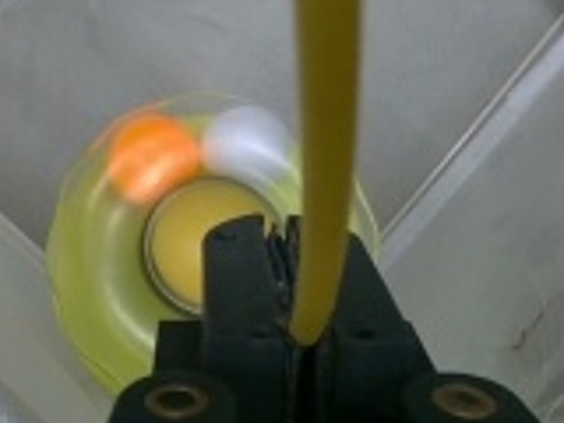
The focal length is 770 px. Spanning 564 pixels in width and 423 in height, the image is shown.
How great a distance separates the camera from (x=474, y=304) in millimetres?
233

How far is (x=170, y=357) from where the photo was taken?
0.305ft

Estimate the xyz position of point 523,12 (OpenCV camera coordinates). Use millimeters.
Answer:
(101, -84, 336)

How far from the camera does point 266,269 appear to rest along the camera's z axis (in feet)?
0.339

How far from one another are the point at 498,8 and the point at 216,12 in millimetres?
119

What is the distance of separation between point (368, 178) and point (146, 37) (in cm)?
10.9

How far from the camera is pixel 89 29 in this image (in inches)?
12.31

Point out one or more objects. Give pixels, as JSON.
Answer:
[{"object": "yellow wand", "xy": [322, 37]}, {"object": "yellow ring toy", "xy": [142, 269]}]

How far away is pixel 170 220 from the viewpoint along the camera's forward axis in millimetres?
174

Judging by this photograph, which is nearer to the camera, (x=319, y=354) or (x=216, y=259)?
(x=319, y=354)

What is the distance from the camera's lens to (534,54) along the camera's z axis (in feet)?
1.102

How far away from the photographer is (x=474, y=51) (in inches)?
13.12

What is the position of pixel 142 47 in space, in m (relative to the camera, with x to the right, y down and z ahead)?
(-0.058, -0.068, 0.315)

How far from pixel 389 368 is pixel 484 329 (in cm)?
14.2

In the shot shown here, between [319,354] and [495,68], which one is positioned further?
[495,68]

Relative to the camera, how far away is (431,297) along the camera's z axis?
27.0 cm

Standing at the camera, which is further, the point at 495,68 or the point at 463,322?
the point at 495,68

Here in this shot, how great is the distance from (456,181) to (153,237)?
185 mm
